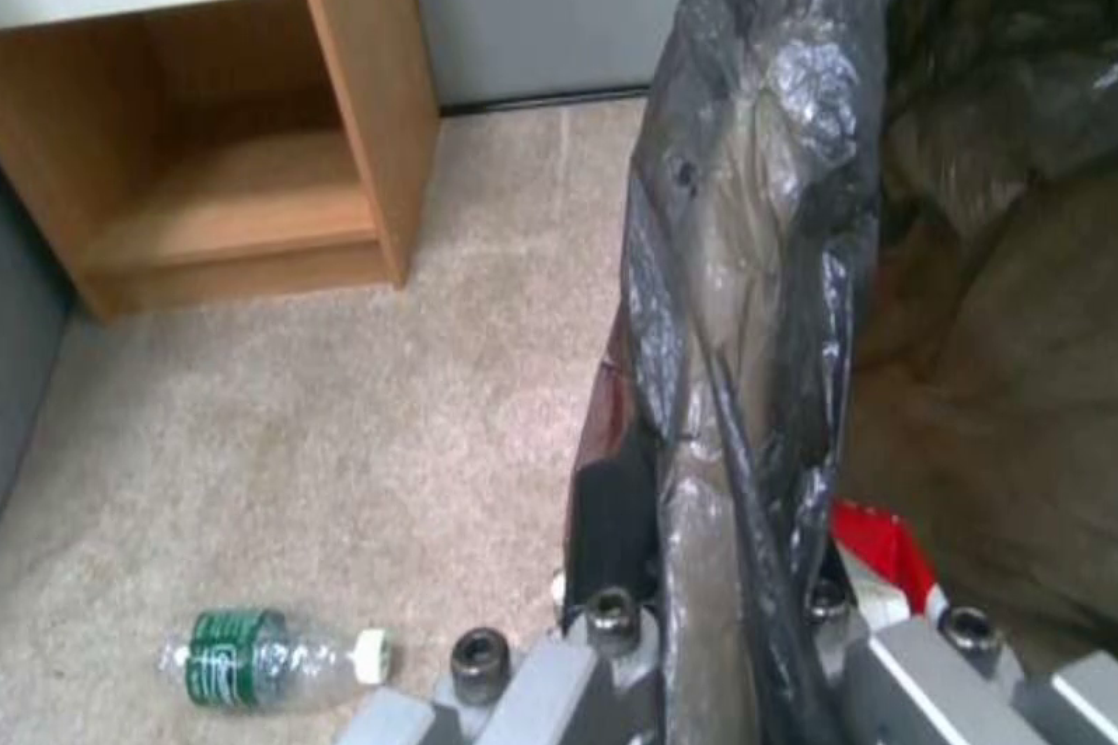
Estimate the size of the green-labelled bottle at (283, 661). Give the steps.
Real span ≈ 21.6 cm
Opposite edges: (159, 661), (397, 661)
Span in pixels = 397 − 159 = 238 px
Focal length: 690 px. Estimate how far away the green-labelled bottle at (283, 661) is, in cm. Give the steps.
Distance = focal length × real span / span in pixels = 690 × 21.6 / 238 = 62.6 cm
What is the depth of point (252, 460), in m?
0.753
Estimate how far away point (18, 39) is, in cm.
77.9
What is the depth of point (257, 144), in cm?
97.8
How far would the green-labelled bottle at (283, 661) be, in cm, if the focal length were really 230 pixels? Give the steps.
Distance = focal length × real span / span in pixels = 230 × 21.6 / 238 = 20.9 cm
